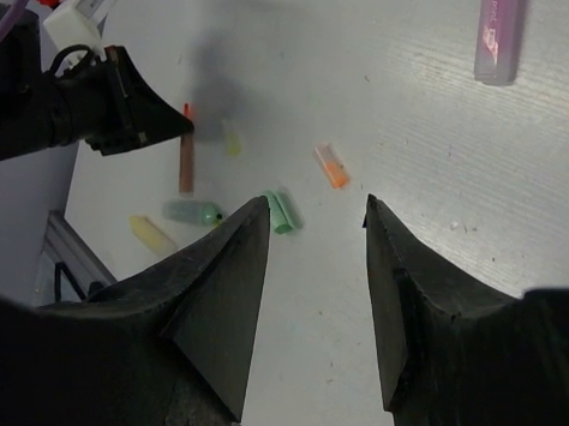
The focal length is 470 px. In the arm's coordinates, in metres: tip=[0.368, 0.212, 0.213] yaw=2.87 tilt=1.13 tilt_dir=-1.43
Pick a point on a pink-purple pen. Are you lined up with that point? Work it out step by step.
Pink-purple pen: at (495, 55)
Going straight down, the gripper lands at: (528, 205)
Offset right in the image: about -0.012 m
Offset up in the image: about 0.096 m
Image right, in the arm's axes = (cos(yaw), sin(yaw)) = (cos(2.87), sin(2.87)) = (-0.963, 0.268)
Image up, in the arm's axes = (-sin(yaw), cos(yaw)) = (-0.268, -0.963)
Move = offset right * image right + offset up * image up = -0.012 * (-0.963, 0.268) + 0.096 * (-0.268, -0.963) = (-0.014, -0.096) m
Goal = tip + move = (0.368, 0.212) + (-0.014, -0.096) = (0.354, 0.116) m
Length of the move = sqrt((-0.014)^2 + (-0.096)^2) = 0.097 m
Lined up (within 0.02 m)? 0.097 >= 0.02, so no
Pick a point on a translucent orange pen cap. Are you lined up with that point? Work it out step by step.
Translucent orange pen cap: at (329, 163)
Going straight down, the gripper lands at: (528, 205)
Offset right in the image: about -0.161 m
Offset up in the image: about 0.033 m
Image right, in the arm's axes = (cos(yaw), sin(yaw)) = (cos(2.87), sin(2.87)) = (-0.963, 0.268)
Image up, in the arm's axes = (-sin(yaw), cos(yaw)) = (-0.268, -0.963)
Move = offset right * image right + offset up * image up = -0.161 * (-0.963, 0.268) + 0.033 * (-0.268, -0.963) = (0.146, -0.075) m
Goal = tip + move = (0.368, 0.212) + (0.146, -0.075) = (0.514, 0.137) m
Length of the move = sqrt(0.146^2 + (-0.075)^2) = 0.164 m
Lined up (within 0.02 m)? 0.164 >= 0.02, so no
